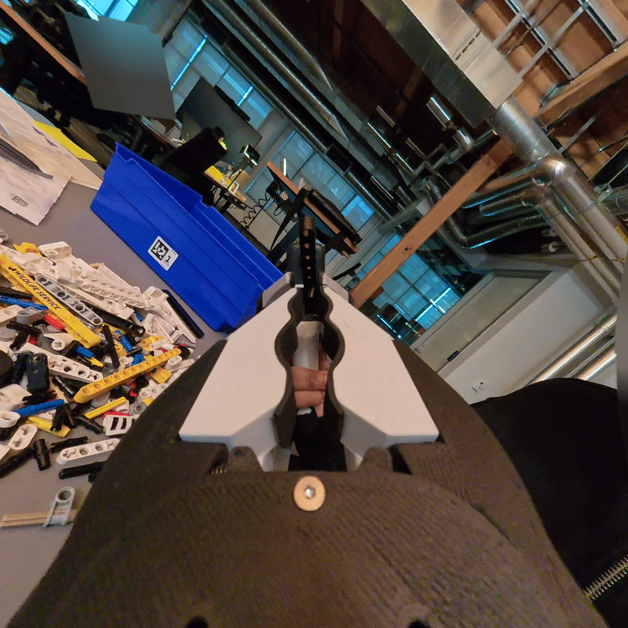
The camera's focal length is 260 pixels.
please estimate depth for the blue bin at (190, 237)
14.3 inches.
Tell me: the black beam at (306, 251) or the table at (112, 234), which is nearer the camera?
The black beam.
What's the range from the camera to the spot at pixel (206, 108)?
196.3 inches.
